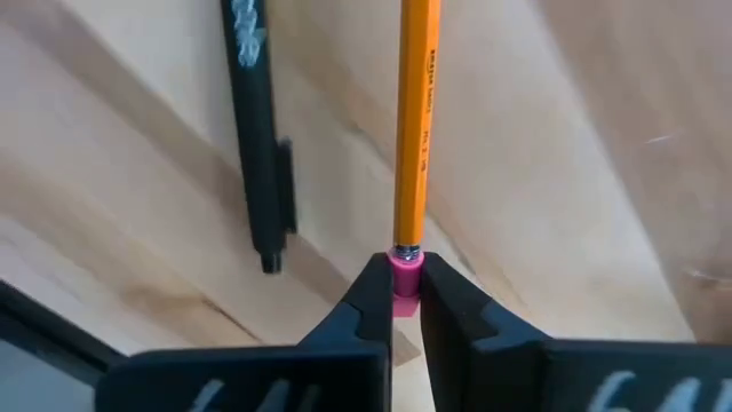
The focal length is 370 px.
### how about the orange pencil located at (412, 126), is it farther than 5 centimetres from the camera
Yes.

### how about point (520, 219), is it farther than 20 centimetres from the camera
No.

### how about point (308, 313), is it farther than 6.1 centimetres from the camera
Yes.

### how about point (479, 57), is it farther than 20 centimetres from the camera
No.

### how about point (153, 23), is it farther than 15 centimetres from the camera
No.

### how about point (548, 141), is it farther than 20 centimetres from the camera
No.

